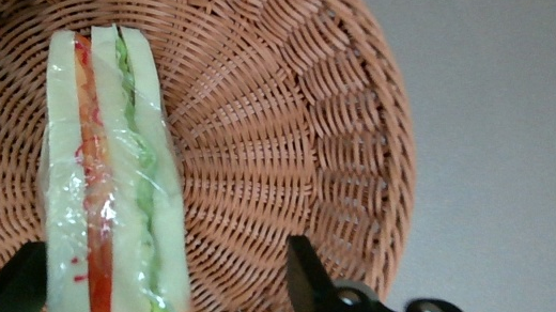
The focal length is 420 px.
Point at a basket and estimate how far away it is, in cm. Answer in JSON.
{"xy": [282, 83], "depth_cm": 23.7}
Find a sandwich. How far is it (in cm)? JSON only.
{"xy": [119, 295], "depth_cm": 13.2}
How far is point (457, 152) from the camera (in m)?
0.263
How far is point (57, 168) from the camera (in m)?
0.152
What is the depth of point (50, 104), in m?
0.172
